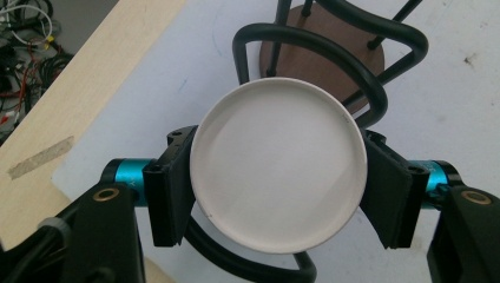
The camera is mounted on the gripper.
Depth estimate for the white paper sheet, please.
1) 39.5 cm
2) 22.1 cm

2)

